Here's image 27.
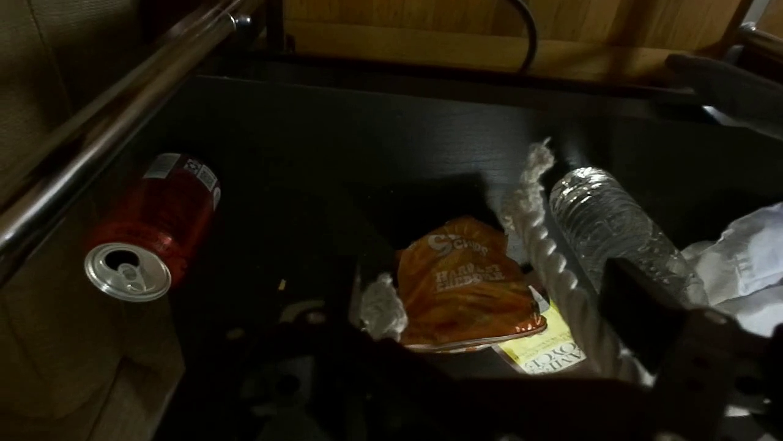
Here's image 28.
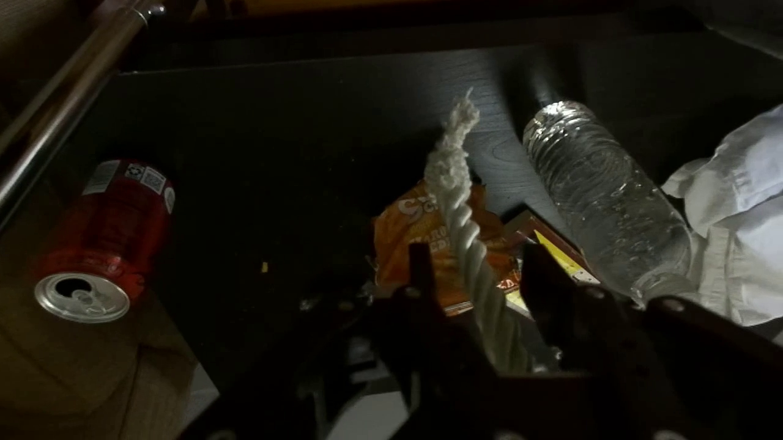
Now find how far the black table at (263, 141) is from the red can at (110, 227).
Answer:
About 12.8 centimetres
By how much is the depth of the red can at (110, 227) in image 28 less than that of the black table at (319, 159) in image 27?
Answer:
9.0 centimetres
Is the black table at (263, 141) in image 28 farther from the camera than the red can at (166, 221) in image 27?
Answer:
Yes
